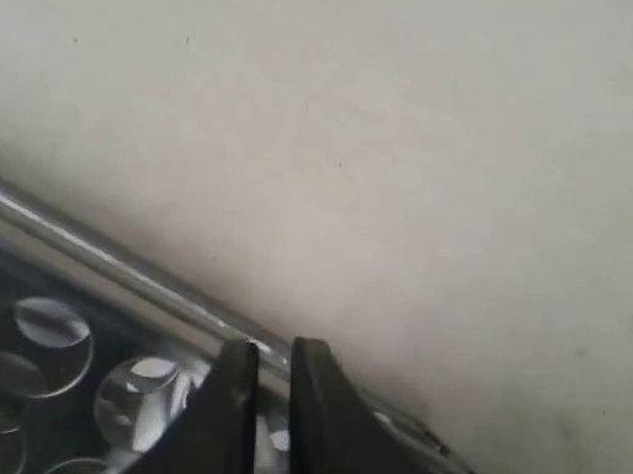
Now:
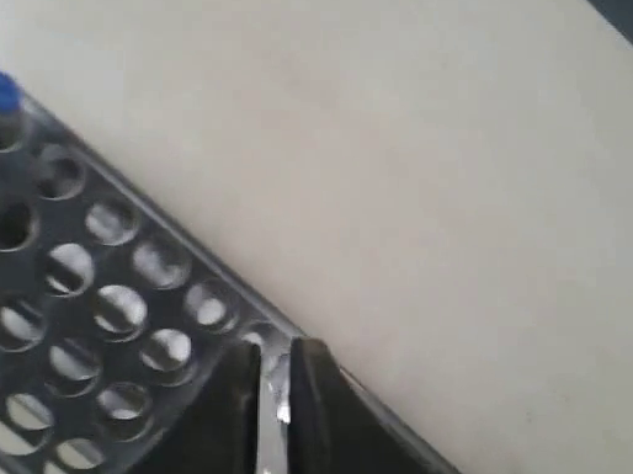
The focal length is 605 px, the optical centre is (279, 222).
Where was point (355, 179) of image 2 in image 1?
[291, 52]
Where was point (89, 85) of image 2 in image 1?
out of view
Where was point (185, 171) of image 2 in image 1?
[10, 81]
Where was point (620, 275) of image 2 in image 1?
out of view
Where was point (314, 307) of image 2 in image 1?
[256, 259]
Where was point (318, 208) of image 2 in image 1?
[240, 108]
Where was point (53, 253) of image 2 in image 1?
out of view
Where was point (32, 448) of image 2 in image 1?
out of view
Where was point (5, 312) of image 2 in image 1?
out of view
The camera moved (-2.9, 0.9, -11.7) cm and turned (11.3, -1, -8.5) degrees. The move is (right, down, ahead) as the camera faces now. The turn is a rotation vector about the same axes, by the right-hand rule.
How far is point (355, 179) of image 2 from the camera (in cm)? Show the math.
Same point in image 1: (291, 52)
Lens distortion: small
Corrected for the turn = (291, 52) rotated by (-11.3, 1, 8.5) degrees = (316, 179)
Disparity in x = 316 - 355 = -39 px
Pixels from centre = 316 - 279 = 37 px
Depth = (focal length * move right - pixels from centre * move ahead) / disparity = (605 * (-2.9) - 37 * (-11.7)) / (-39) = (-1754.5 - (-432.9)) / (-39) = -1321.6 / (-39) = 33.9 cm
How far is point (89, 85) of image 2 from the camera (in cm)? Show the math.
Same point in image 1: out of view, so can't triangulate
Estimated depth ≈ 31.8 cm
